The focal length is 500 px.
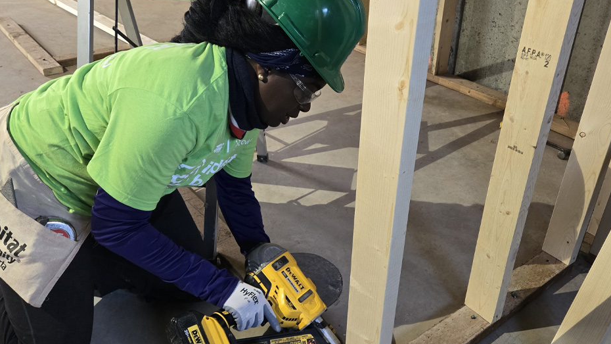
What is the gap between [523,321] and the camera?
181cm

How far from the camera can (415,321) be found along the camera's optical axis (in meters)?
1.82

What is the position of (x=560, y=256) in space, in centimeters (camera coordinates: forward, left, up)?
(203, -106, -35)

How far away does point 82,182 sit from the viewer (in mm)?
1429

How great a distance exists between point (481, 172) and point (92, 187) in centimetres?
199

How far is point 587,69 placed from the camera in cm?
292

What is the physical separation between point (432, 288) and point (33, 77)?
3.18 meters

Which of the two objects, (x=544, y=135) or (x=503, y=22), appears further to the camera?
(x=503, y=22)

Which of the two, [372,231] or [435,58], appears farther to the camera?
[435,58]

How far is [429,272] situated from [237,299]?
940mm

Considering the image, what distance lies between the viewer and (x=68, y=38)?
4398 millimetres

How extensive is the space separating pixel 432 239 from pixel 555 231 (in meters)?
0.51

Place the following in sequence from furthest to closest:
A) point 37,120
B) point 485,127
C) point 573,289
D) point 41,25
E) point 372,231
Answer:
point 41,25 > point 485,127 > point 573,289 > point 37,120 > point 372,231

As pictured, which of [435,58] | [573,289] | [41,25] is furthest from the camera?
[41,25]

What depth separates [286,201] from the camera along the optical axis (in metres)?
2.46

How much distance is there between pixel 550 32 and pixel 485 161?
61.9 inches

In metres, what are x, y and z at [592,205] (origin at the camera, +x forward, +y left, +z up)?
(1.89, -1.12, -0.13)

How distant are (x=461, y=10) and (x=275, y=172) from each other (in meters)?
1.93

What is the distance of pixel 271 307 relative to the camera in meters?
1.46

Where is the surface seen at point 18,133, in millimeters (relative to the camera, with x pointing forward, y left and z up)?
(1420, 780, 104)

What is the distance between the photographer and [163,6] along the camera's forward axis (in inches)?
213

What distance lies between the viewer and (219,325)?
55.3 inches

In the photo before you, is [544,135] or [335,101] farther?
[335,101]
